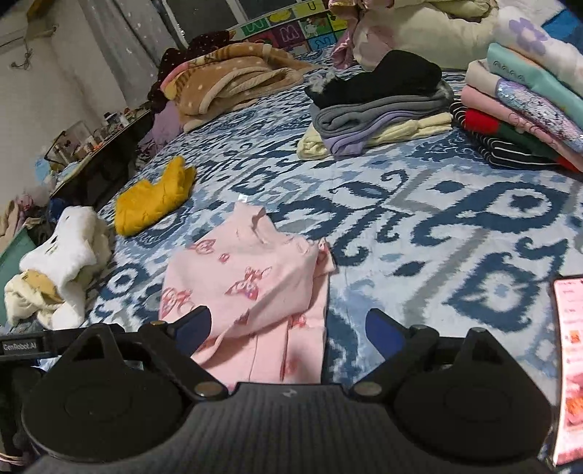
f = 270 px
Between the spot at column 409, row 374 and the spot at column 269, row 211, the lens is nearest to the spot at column 409, row 374.
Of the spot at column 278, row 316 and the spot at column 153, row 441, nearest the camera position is the spot at column 153, row 441.
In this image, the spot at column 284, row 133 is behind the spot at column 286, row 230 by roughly 24.7 centimetres.
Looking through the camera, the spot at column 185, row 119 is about 107.6 centimetres away.
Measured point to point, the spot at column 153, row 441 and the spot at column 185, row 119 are 128.3 centimetres apart.
